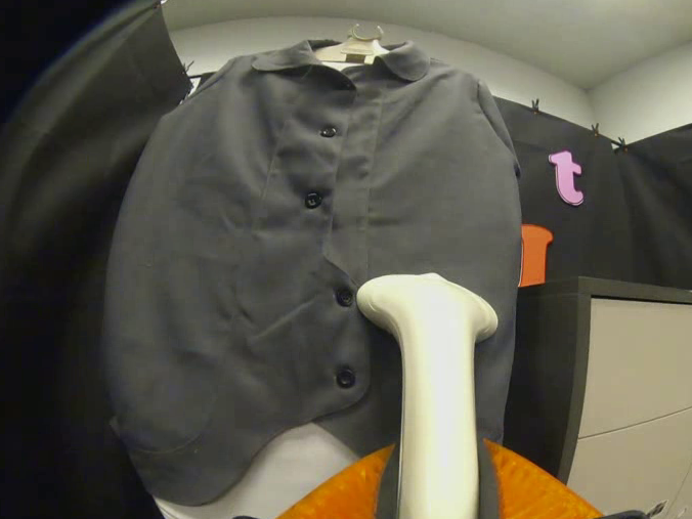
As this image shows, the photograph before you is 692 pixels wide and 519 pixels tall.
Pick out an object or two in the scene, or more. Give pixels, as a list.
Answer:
- hanger (360, 41)

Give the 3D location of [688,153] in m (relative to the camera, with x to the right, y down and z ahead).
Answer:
(1.487, -0.699, 0.870)

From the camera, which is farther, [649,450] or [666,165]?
[666,165]

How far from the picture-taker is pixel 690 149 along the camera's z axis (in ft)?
2.804

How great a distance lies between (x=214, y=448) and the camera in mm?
232

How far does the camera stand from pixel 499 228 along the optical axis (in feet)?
1.062

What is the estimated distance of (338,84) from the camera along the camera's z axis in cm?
37.9

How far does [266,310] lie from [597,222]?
143.3cm

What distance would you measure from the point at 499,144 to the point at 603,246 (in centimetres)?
114.2

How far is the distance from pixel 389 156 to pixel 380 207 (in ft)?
0.252

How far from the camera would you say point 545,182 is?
1.148 meters

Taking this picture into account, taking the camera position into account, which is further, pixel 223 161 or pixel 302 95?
pixel 302 95

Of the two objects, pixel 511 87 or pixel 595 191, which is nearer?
pixel 595 191

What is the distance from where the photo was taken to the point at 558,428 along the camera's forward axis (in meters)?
0.226

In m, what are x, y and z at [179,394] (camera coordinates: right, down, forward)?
(-0.156, 0.122, 0.247)

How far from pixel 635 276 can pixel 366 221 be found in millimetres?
1484

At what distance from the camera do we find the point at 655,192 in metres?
1.067

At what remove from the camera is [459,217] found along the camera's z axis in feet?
1.086
